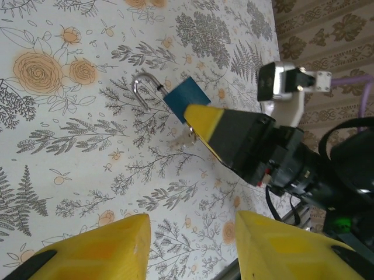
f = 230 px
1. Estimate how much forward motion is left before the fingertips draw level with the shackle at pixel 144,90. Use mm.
229mm.
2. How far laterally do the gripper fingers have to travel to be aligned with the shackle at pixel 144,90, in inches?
2.4in left.
